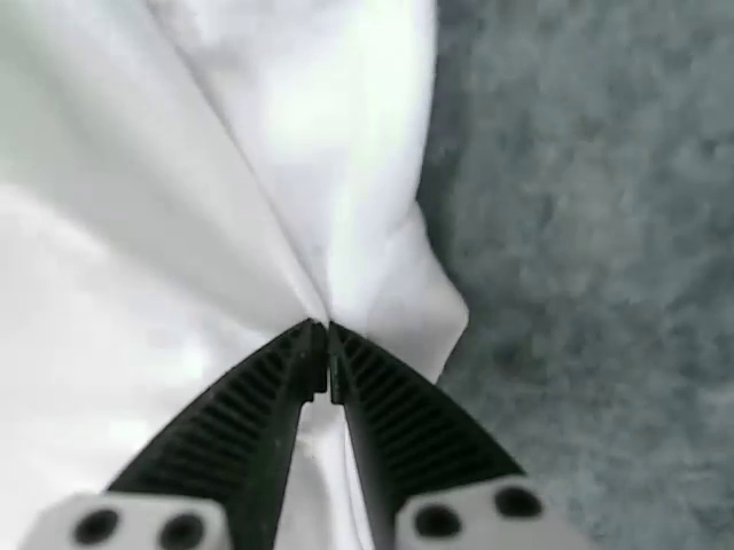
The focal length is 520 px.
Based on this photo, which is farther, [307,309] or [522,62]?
[307,309]

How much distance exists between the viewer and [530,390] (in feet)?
0.411

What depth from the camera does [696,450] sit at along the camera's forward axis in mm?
126

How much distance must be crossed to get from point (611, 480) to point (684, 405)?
0.108 ft

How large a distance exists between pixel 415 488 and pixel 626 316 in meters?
0.058

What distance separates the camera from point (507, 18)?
81 millimetres

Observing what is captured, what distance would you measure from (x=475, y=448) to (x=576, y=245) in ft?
0.141

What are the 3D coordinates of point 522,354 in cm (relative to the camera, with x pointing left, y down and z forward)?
(-3.7, 2.0, 11.9)

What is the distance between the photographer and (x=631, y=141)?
8.8 centimetres

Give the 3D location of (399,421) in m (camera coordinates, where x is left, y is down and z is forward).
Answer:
(-0.007, 0.028, 0.096)

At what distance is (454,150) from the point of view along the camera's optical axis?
0.096m

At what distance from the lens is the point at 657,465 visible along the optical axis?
132 mm

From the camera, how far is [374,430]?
0.094m

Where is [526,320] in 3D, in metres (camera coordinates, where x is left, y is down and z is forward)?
(-0.036, 0.011, 0.113)

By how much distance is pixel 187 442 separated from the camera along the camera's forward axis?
0.091 metres

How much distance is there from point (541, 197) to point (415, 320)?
1.56 inches

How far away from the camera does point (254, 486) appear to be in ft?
0.276

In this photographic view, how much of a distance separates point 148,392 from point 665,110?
0.141m

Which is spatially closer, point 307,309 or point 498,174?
point 498,174

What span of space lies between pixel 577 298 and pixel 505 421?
1.67 inches
